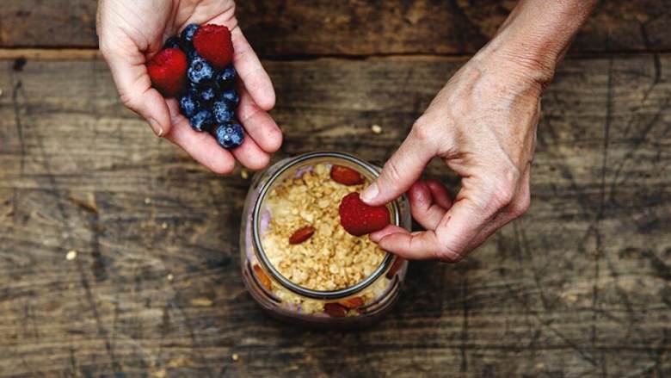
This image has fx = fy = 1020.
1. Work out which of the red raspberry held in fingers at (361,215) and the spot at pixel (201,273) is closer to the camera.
red raspberry held in fingers at (361,215)
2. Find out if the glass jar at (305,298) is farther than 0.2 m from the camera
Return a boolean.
true
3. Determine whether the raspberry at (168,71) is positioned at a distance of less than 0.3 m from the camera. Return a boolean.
false
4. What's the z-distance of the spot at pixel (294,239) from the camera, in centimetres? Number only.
45.5
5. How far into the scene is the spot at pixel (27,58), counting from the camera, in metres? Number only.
0.527
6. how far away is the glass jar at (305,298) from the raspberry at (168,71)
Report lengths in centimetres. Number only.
11.8
